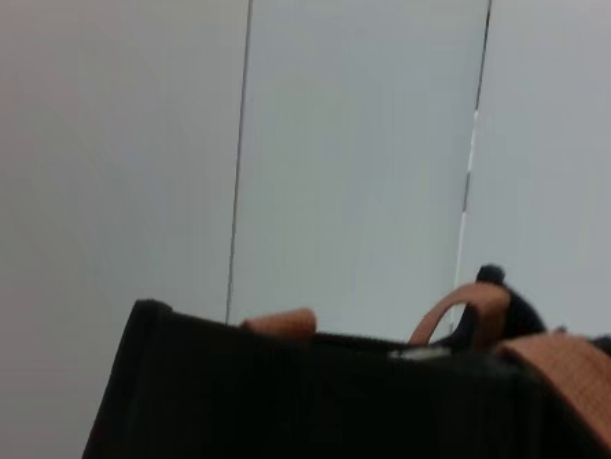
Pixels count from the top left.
- Could you check if the wall panels @ (364,122) is closer to the camera than 47 centimeters? True or false?
- false
- Could you check if the spot at (245,264) is closer to the camera than 30 centimeters? True or false?
- false
- Could you check if the spot at (84,15) is closer to the camera than 20 centimeters? True or false?
- false
